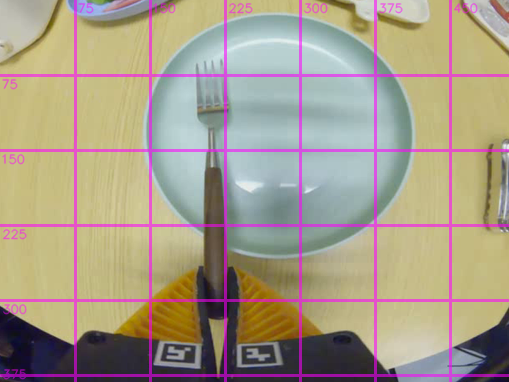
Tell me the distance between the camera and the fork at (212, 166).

17.8 cm

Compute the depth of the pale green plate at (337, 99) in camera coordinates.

20.0 cm

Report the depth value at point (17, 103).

21.7 cm

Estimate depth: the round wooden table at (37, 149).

21.2 cm

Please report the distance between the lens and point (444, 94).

20.2 cm

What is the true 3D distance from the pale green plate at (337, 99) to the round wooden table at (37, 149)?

30.1 cm

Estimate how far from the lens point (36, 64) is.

22.0 cm

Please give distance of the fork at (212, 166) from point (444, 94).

24.0 cm

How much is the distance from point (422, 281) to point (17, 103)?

49.5 cm

